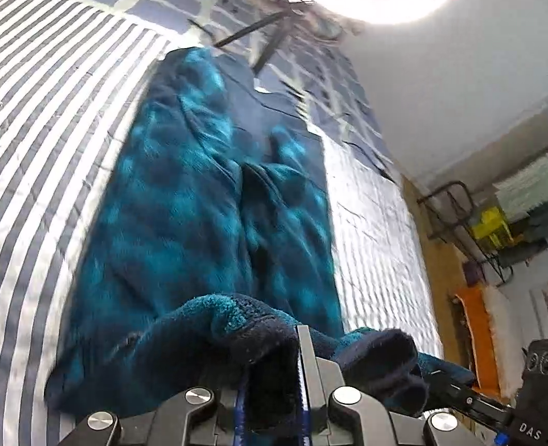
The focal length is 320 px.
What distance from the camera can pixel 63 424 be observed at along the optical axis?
5.81 inches

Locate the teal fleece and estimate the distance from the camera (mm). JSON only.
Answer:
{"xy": [186, 217], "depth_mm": 266}

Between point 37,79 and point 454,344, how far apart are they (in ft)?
7.026

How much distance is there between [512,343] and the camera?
61.57 inches

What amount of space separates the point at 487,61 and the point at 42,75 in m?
2.180

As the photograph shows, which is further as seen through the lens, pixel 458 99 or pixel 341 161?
pixel 458 99

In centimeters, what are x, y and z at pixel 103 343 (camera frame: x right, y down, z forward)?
(-11.4, 7.8, 17.8)

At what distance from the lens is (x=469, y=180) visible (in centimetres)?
230.1

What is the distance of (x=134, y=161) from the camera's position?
0.261m

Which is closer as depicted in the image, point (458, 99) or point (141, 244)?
point (141, 244)

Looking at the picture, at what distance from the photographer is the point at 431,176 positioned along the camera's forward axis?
233.1 centimetres

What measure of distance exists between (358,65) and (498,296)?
1695mm

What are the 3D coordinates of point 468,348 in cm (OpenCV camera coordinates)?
(121.4, 74.4, 158.2)

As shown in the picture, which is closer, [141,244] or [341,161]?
[141,244]

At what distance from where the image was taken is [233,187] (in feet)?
1.026

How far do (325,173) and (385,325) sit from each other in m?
0.276

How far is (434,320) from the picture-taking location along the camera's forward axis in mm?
614

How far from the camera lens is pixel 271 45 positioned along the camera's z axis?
502mm
